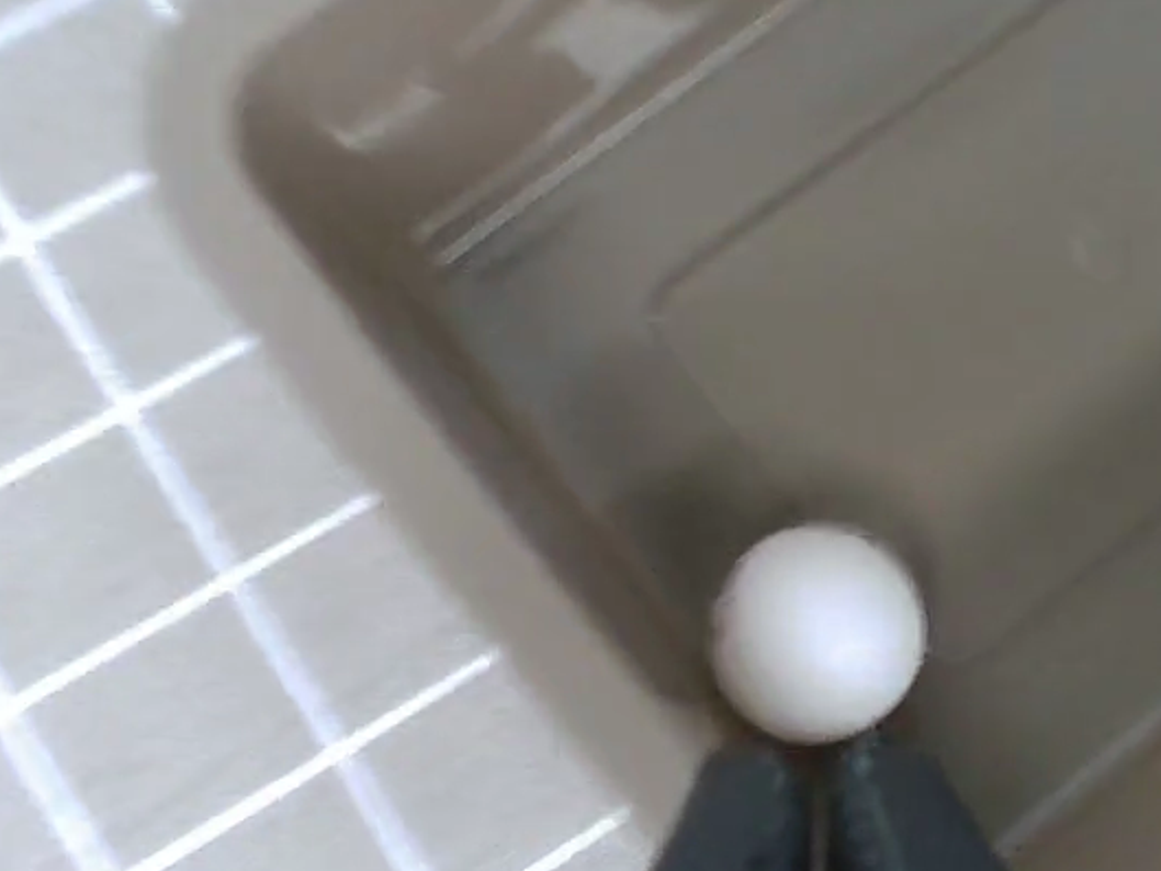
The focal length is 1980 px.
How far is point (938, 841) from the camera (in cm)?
10.2
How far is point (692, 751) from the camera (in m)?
0.291
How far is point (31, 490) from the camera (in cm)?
39.1
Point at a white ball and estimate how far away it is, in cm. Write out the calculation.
Pixel: (824, 611)
Edge pixels: (819, 525), (819, 742)
Size in the image = 742 - 525 = 217 px
Real size ~ 4.0 cm
Depth = focal length * real size / size in the image = 1980 * 4.0 / 217 = 36.5 cm
